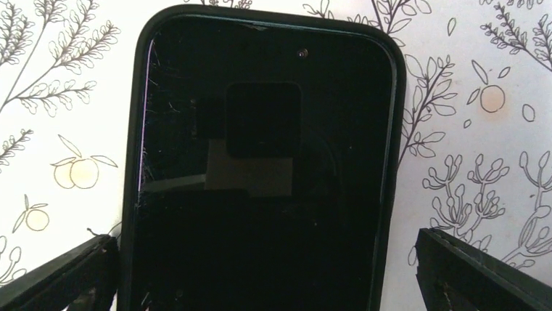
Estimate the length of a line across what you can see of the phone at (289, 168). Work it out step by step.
Real size ≈ 8.4 cm
Edge pixels: (127, 155), (394, 177)
Size in the image = √((394 − 127)² + (177 − 155)²) = 268 px
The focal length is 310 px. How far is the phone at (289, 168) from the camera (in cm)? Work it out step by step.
Depth = focal length × real size / size in the image = 310 × 8.4 / 268 = 9.7 cm
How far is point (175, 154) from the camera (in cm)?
9.3
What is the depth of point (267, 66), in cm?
9.2
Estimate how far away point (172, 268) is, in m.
0.096
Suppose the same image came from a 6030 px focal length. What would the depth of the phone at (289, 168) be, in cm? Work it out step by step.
Depth = focal length × real size / size in the image = 6030 × 8.4 / 268 = 189.0 cm
